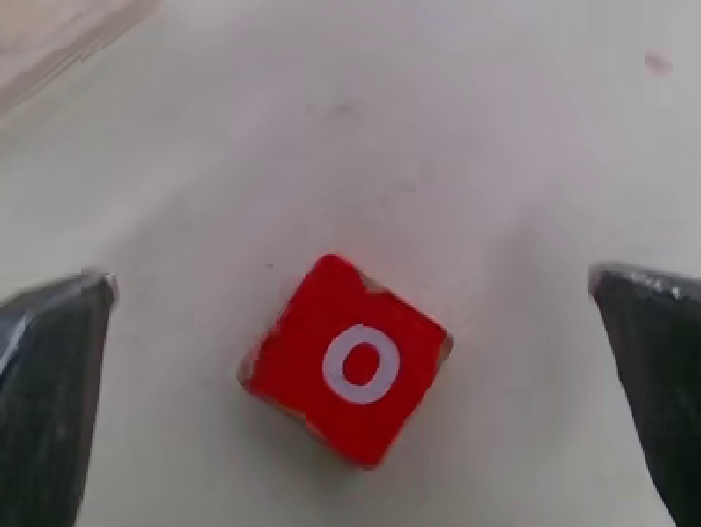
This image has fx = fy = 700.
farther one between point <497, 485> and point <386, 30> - Point <386, 30>.
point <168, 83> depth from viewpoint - 14 cm.
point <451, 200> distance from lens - 14 cm.
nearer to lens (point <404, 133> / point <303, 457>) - Point <303, 457>.
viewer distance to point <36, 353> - 7 cm.
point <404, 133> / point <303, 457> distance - 7 cm.
